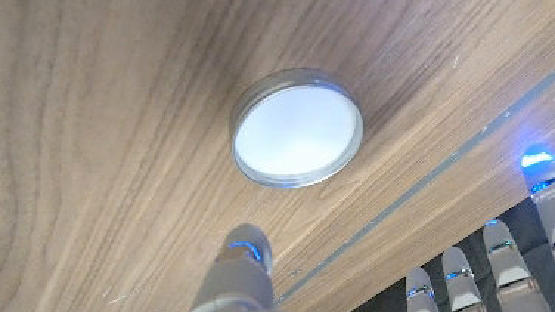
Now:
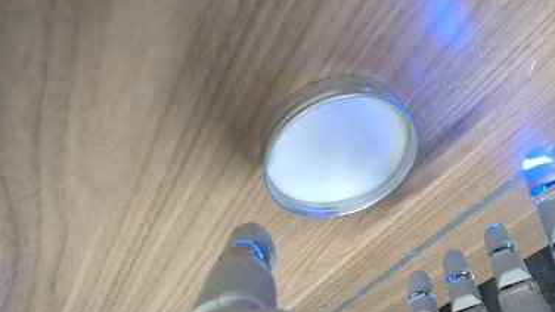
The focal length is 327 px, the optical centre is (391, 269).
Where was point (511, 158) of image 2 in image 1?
[451, 136]
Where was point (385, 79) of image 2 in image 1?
[332, 71]
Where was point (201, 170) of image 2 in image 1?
[178, 148]
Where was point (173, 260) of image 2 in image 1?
[153, 228]
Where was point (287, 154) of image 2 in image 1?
[252, 133]
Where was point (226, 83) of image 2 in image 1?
[198, 76]
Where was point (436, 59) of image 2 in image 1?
[373, 55]
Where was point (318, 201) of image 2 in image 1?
[282, 174]
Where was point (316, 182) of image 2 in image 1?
[279, 157]
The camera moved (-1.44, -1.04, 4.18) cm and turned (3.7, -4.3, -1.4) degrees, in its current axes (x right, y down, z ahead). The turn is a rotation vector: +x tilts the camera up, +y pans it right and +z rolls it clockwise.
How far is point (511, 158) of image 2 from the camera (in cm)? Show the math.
In image 1: (451, 136)
Lens distortion: small, but non-square pixels can throw off triangulation
Estimated depth ≈ 25.0 cm
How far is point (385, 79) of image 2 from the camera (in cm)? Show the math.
In image 1: (332, 71)
Lens distortion: small, but non-square pixels can throw off triangulation
Estimated depth ≈ 15.1 cm
